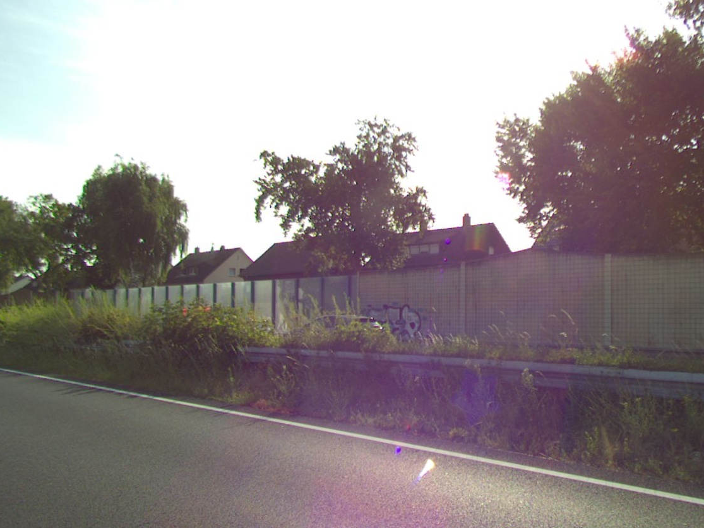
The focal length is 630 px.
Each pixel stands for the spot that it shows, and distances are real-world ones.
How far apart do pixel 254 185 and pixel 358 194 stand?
5.89 metres

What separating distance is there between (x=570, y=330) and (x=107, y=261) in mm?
47644

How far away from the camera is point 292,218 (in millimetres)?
36043

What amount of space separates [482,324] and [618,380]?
1630 cm

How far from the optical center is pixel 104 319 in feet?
63.6

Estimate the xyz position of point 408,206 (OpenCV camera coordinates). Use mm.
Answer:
(3551, -3456, 38830)

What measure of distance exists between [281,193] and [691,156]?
21.9m

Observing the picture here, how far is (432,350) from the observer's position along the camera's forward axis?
9.39 metres

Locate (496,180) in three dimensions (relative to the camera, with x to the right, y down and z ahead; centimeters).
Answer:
(625, -349, 2678)

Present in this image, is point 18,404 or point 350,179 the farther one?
point 350,179

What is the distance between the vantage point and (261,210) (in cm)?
3706

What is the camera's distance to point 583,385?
293 inches

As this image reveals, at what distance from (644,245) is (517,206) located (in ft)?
17.0

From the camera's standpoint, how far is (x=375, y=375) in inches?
392

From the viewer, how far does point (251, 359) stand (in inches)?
497

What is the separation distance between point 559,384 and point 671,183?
55.1 ft

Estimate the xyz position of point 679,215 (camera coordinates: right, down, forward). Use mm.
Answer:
(13882, -2039, 25444)

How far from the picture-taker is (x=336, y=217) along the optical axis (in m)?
37.6

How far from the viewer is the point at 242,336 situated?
13854 millimetres

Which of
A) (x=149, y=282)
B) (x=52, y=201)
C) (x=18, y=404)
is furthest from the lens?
(x=52, y=201)

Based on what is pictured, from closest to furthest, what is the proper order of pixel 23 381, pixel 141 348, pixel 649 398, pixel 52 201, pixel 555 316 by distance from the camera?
pixel 649 398 → pixel 23 381 → pixel 141 348 → pixel 555 316 → pixel 52 201

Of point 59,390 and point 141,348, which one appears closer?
point 59,390

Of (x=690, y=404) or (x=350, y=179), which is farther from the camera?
(x=350, y=179)
